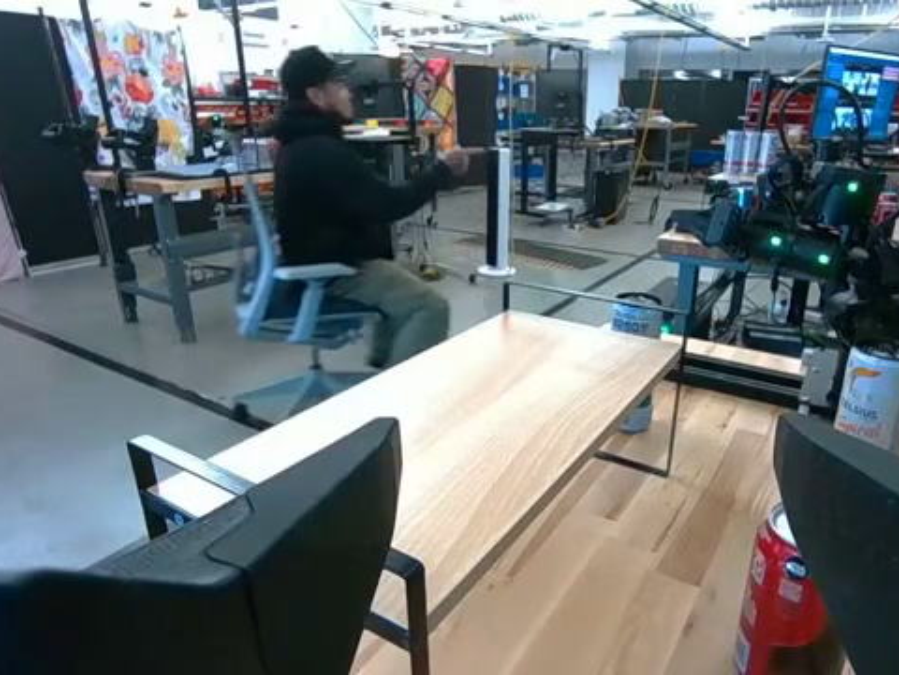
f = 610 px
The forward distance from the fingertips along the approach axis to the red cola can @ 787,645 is 18.3 cm.
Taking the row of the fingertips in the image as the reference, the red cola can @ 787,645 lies below it.
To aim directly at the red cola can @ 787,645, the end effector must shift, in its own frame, down.
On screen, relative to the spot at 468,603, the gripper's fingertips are higher.
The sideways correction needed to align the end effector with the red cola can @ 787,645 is 14.3 cm to the right.
